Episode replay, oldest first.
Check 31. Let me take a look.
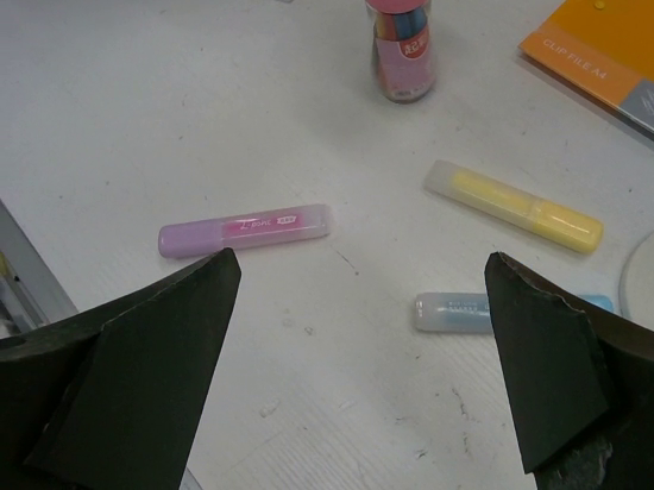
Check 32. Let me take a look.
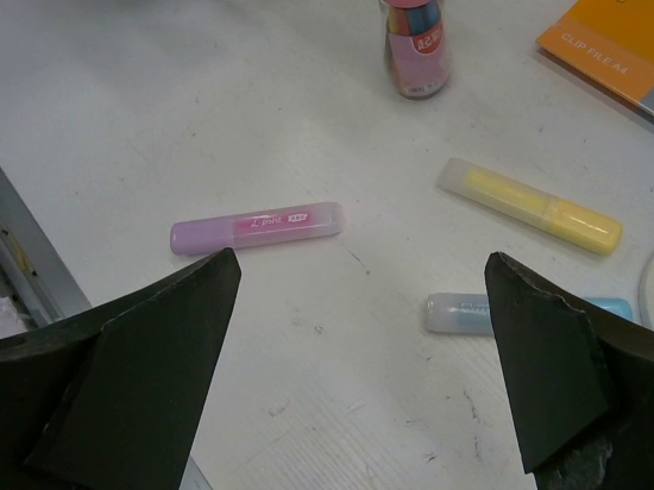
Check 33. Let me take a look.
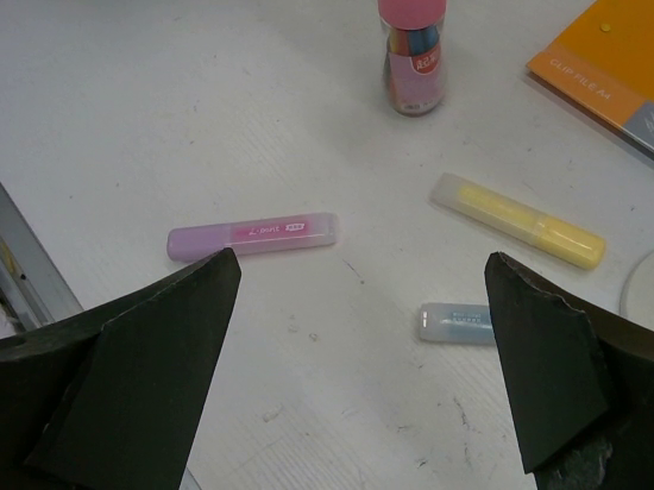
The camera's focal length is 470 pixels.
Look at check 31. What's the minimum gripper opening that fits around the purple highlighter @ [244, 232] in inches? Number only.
0.9
